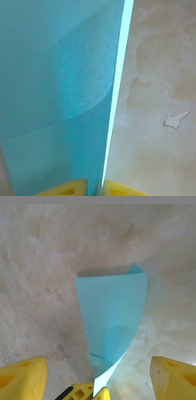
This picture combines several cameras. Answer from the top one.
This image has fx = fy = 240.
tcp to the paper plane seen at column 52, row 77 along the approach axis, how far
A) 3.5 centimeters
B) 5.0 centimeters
B)
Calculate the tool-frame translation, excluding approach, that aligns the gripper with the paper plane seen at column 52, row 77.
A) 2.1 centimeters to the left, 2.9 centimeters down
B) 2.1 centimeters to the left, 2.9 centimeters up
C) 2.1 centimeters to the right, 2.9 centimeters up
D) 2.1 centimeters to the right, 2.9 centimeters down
B)
